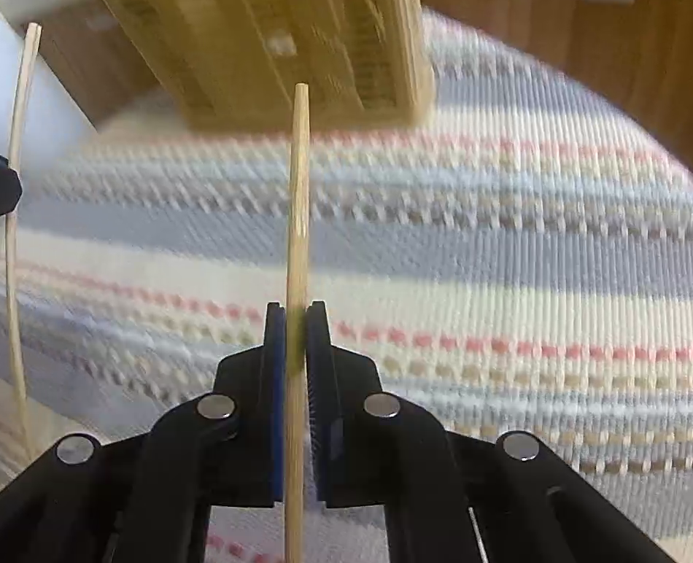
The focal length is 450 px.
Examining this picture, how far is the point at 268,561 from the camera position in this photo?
192 mm

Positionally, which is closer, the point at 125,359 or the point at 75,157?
the point at 125,359

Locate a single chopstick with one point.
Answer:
[298,204]

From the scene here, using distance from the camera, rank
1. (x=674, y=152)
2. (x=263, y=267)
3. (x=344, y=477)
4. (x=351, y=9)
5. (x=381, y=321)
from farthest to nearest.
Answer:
(x=674, y=152) > (x=263, y=267) > (x=381, y=321) > (x=351, y=9) > (x=344, y=477)

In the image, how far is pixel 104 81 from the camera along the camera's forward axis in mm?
545

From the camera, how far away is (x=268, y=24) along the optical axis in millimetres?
209

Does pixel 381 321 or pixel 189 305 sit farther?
pixel 189 305

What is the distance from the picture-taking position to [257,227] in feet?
0.928

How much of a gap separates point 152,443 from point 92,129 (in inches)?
29.84

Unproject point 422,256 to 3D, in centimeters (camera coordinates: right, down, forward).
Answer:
(4.3, -1.4, 25.1)

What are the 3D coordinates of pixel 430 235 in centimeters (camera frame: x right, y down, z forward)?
(4.9, -2.5, 25.5)

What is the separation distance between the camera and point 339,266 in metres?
0.259

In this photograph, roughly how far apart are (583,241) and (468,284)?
73mm

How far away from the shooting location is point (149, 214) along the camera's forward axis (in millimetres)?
309

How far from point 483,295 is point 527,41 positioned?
11.94 inches

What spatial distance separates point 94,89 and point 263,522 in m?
0.649

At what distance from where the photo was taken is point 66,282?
0.990 ft

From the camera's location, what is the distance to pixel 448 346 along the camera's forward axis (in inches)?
9.01
